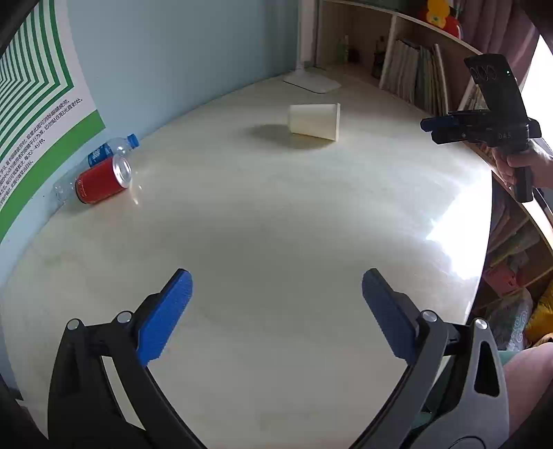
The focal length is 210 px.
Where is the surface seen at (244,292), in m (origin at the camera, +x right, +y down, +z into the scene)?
(-0.036, 0.081, 0.222)

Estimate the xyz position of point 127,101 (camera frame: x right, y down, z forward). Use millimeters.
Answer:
(-314, -247, 315)

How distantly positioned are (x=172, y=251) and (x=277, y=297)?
0.14 m

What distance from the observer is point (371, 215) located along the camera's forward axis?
0.892 ft

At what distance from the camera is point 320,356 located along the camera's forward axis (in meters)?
0.18

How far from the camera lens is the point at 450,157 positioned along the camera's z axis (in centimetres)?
35.6

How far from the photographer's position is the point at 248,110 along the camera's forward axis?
1.394 ft

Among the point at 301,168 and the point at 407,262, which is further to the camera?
the point at 301,168

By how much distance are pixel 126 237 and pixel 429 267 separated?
42.9 centimetres

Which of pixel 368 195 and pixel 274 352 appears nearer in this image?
pixel 274 352

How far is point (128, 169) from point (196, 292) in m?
0.26

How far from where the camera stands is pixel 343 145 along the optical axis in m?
0.35

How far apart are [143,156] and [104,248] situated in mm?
200

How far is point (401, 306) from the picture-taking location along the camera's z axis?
72mm

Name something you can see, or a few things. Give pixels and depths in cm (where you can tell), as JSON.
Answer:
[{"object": "white paper cup", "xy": [315, 121], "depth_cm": 32.1}, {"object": "clear plastic bottle", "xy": [111, 150]}, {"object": "cream table", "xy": [276, 224], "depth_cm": 26.8}, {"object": "red can", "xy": [103, 181], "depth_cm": 26.2}]

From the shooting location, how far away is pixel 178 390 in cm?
15.7

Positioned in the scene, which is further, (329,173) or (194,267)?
(329,173)

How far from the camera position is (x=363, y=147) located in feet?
1.15
